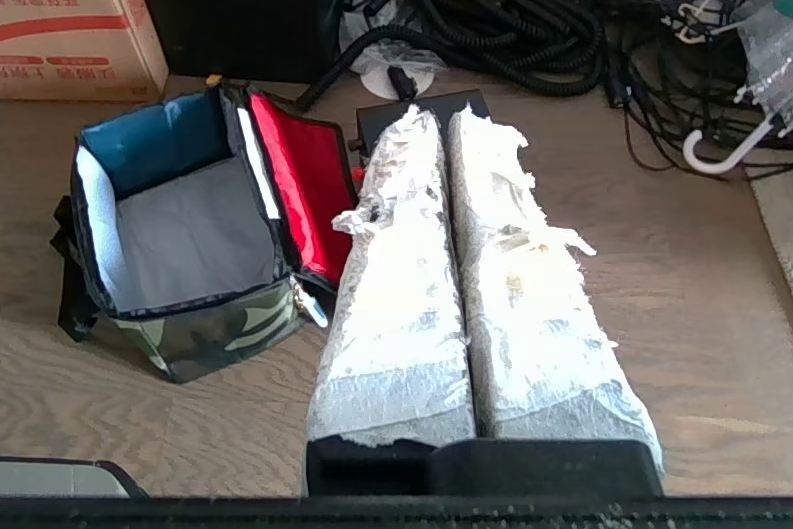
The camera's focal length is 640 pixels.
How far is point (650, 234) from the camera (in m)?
0.84
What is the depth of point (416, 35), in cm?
100.9
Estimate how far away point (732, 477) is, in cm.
66.6
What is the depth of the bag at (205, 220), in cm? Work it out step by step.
True size ~ 35.1 cm
Endpoints: (164, 373), (242, 87)
Size in the image = sqrt((242 - 164)**2 + (373 - 87)**2) = 296 px
Depth = focal length * true size / size in the image = 640 * 35.1 / 296 = 75.9 cm
